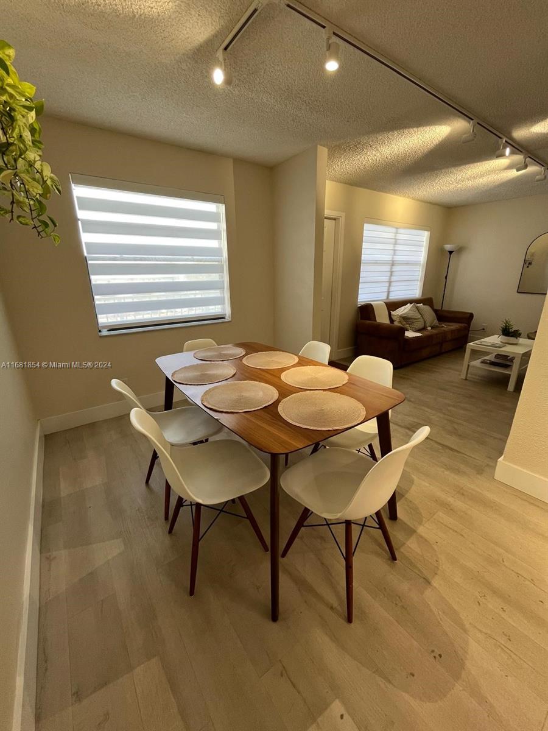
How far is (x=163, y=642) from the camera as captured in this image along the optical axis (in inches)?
44.0

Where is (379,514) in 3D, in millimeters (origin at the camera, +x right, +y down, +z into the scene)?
(497, 700, 1341)

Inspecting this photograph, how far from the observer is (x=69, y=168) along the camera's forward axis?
2250mm

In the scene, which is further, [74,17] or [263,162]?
[263,162]

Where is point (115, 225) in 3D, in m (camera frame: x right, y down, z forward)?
(-1.42, -1.25, 2.56)

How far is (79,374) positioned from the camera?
2623mm

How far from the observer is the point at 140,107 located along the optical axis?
2031 millimetres

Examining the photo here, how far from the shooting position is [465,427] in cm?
259

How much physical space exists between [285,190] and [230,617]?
3.62m

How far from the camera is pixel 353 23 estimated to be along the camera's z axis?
142 cm

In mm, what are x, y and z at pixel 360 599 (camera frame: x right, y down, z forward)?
(381, 1027, 1250)

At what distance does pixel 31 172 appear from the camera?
73cm

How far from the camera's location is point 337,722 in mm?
908

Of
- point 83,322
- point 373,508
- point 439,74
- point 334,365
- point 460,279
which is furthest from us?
point 460,279

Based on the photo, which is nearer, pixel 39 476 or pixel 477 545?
pixel 477 545

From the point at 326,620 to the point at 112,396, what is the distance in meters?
2.55

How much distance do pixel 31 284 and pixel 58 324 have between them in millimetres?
354

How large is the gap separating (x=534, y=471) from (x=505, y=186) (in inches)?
176

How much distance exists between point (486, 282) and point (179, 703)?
271 inches

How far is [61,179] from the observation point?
2.25 metres

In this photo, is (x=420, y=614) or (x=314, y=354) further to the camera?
(x=314, y=354)

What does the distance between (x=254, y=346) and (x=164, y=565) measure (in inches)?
62.0

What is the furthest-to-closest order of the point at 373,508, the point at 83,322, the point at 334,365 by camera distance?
the point at 334,365 > the point at 83,322 > the point at 373,508
